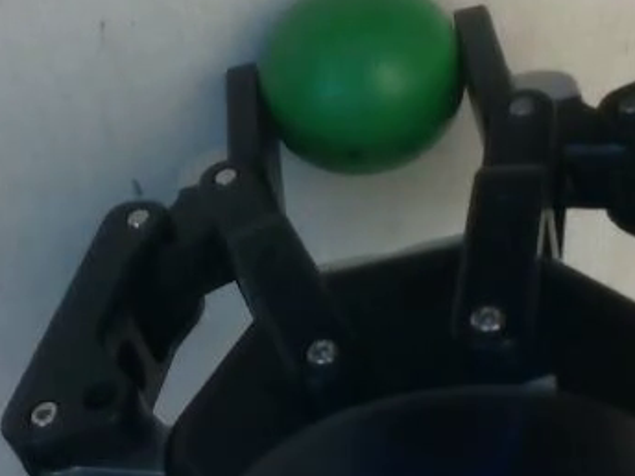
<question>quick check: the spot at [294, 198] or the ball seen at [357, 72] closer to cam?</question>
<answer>the ball seen at [357, 72]</answer>
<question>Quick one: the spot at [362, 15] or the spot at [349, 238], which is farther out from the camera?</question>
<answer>the spot at [349, 238]</answer>
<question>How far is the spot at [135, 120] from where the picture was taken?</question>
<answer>26.8 centimetres</answer>
